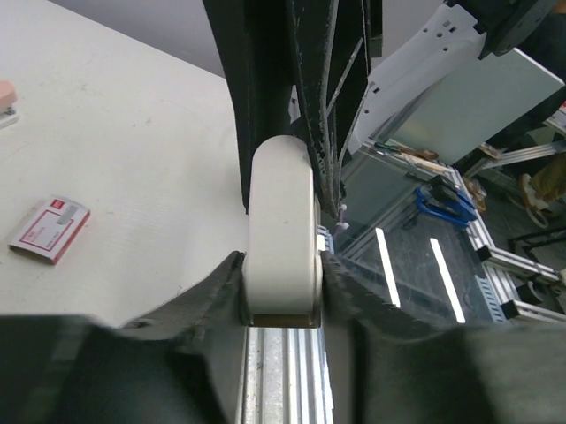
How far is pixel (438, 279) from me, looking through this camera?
about 24.9 in
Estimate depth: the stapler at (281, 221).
about 4.6 in
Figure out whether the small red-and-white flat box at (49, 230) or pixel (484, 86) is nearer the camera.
the small red-and-white flat box at (49, 230)
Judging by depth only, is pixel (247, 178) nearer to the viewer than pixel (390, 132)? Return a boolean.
true
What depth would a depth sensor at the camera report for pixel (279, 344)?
about 15.2 in
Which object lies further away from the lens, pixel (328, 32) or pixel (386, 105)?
pixel (386, 105)
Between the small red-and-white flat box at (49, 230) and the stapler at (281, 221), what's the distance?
about 12.1 in
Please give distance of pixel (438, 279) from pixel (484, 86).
about 16.4 in
